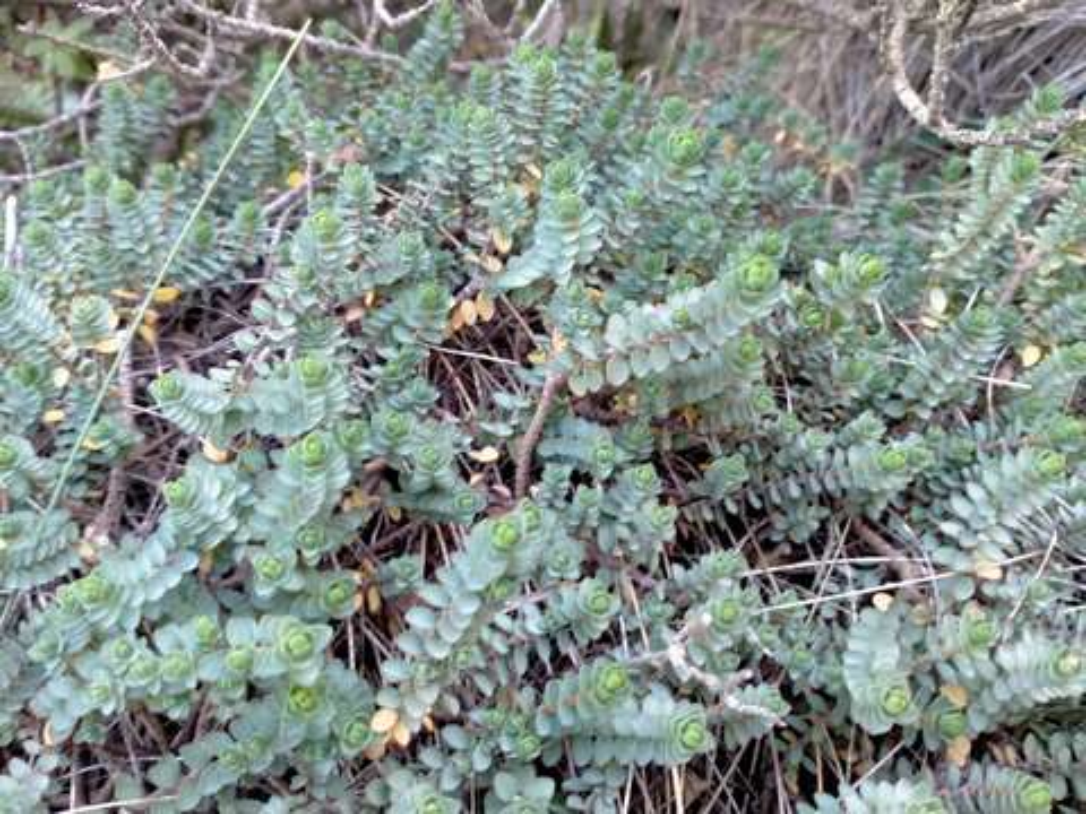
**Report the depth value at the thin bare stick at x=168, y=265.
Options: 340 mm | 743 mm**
743 mm

